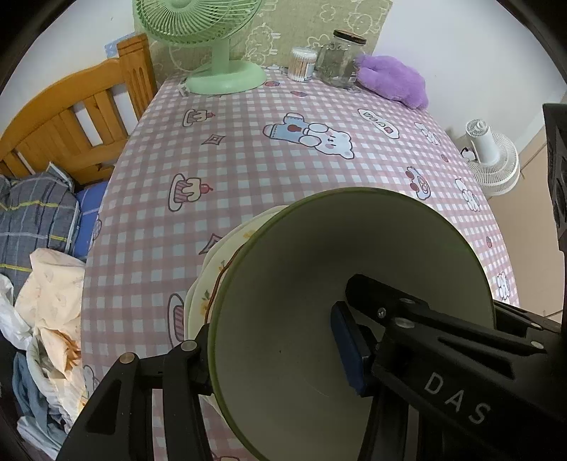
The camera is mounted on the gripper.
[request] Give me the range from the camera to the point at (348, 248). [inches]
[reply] 4.4 in
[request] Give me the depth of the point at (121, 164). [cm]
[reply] 22.7 cm
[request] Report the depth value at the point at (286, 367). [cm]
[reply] 9.4 cm
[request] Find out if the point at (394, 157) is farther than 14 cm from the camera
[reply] yes
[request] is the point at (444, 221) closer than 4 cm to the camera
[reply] no
